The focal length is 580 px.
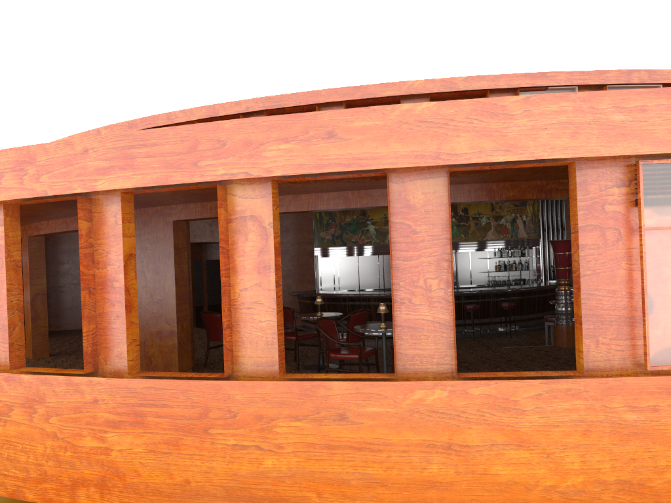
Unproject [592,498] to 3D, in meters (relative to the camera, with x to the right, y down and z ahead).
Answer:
(1.70, 1.58, 3.84)

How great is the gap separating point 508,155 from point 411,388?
67.1 inches

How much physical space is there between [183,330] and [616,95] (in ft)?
19.0

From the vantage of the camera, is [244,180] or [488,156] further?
[244,180]

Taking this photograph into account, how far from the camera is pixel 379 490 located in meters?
4.01

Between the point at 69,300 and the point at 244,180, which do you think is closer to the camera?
the point at 244,180

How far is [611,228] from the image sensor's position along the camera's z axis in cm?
404

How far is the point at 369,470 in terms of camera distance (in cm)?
403

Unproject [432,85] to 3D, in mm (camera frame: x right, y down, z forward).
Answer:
(1118, -2001, 6676)

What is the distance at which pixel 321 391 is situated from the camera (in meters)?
4.09

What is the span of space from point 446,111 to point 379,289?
486 inches

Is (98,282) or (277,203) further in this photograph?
(98,282)

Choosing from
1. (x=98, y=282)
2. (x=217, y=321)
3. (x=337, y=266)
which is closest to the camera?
(x=98, y=282)

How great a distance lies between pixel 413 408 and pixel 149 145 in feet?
9.01

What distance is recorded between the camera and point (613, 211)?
404 centimetres

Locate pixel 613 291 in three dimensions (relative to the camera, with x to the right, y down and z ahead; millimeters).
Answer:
(1936, 220, 4043)

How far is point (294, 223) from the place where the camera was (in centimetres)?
1586

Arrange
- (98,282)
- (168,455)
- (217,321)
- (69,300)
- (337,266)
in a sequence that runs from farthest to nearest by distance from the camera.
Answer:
(337,266) > (69,300) > (217,321) > (98,282) > (168,455)

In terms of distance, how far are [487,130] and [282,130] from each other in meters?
1.42

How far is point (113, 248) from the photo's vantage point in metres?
4.77

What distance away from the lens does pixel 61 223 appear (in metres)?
8.81

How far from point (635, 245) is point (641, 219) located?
0.21 metres

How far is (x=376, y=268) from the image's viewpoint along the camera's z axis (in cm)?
1630
